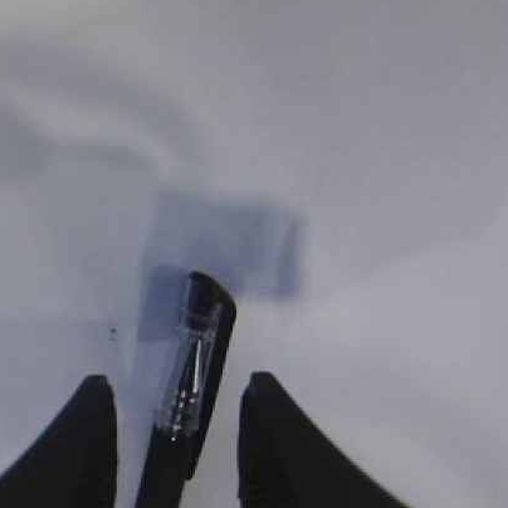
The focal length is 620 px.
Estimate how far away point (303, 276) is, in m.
0.143
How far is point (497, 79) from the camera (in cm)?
13.6
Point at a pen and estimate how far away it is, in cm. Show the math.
Location: (198, 338)
Endpoints: (158, 410), (209, 423)
Size in pixels = sqrt((209 - 158)**2 + (423 - 410)**2) = 53 px
Real size ~ 1.2 cm
Distance from the camera = focal length * real size / size in pixels = 620 * 1.2 / 53 = 14.0 cm
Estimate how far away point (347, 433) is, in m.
0.155
